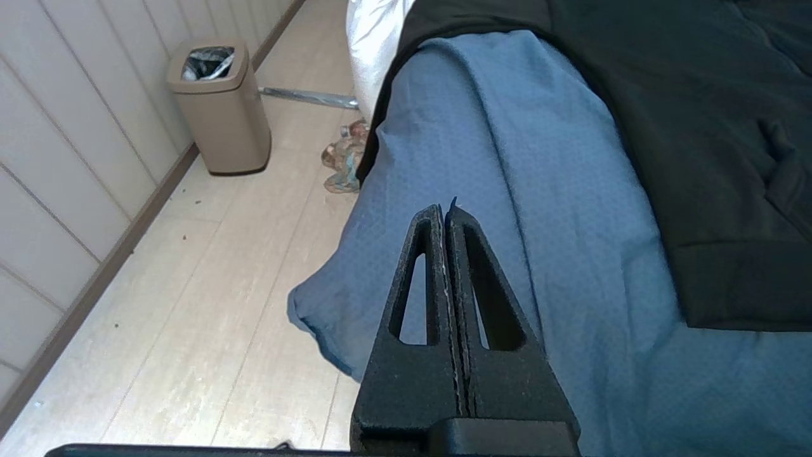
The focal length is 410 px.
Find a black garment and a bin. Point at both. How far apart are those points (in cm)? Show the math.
Black garment: pixel (694, 65), depth ≈ 45.7 cm
Bin: pixel (221, 103), depth ≈ 103.9 cm
Offset in the image plane ≈ 80.2 cm
Depth offset = 103.9 - 45.7 = 58.2 cm
Straight-line distance = sqrt(offset in the image plane^2 + depth offset^2) = sqrt(80.2^2 + 58.2^2) = 99.1 cm
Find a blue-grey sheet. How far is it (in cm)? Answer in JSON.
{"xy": [497, 134], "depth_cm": 39.0}
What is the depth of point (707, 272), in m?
0.32
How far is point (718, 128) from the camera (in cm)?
39.1
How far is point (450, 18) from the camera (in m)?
0.54
